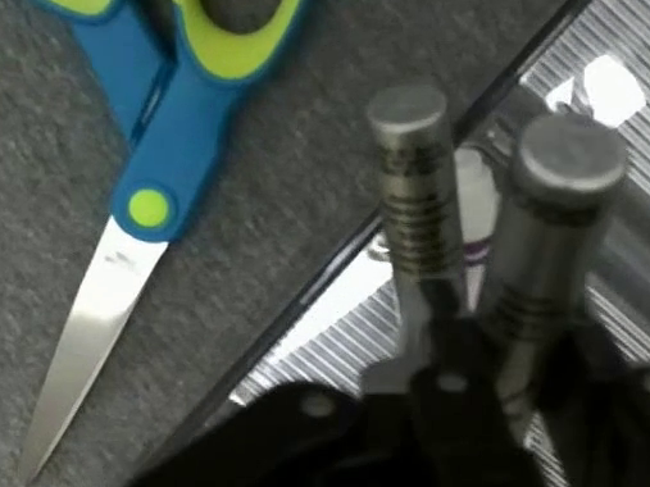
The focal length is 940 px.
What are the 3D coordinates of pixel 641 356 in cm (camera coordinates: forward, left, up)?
(26.9, -9.1, -3.3)

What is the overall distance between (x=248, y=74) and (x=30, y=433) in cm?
12.8

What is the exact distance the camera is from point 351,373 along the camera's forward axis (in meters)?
0.27

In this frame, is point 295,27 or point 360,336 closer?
point 295,27

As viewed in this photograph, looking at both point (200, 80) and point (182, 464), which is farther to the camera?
point (200, 80)

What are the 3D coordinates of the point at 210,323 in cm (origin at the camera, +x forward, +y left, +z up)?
(27.0, 3.3, -2.3)

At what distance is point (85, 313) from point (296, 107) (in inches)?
3.30

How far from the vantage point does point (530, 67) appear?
0.810ft

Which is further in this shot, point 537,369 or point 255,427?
point 537,369

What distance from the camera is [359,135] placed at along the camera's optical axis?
0.829ft

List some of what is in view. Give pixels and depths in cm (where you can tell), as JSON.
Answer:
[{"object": "purple ring", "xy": [476, 196]}, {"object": "similar grey-ended marker", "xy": [410, 139], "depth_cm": 16.2}]

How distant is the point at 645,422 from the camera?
0.393ft

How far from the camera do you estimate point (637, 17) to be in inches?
9.55

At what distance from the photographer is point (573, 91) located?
0.813ft

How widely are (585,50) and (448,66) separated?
36 millimetres

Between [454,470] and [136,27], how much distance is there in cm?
16.8

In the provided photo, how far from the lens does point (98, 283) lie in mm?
263

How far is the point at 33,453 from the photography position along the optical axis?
11.12 inches
